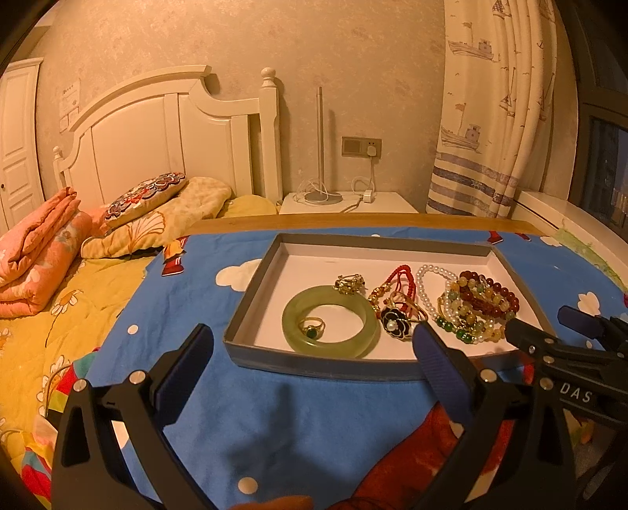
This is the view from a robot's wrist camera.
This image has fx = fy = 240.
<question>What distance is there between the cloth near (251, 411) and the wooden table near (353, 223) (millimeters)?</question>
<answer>Roughly 310 mm.</answer>
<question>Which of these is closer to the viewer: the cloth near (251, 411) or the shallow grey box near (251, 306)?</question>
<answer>The cloth sits closer.</answer>
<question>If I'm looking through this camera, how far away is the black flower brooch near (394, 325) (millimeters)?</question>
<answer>Its depth is about 181 mm.</answer>
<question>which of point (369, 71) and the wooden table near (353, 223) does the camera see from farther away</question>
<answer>Point (369, 71) is farther.</answer>
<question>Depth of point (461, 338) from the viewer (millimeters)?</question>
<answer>Roughly 177 mm.</answer>
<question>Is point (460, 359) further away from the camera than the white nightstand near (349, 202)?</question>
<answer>Nope</answer>
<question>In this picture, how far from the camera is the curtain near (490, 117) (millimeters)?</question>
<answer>About 545 mm.</answer>
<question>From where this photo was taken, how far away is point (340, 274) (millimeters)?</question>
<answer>Maybe 271 mm.</answer>
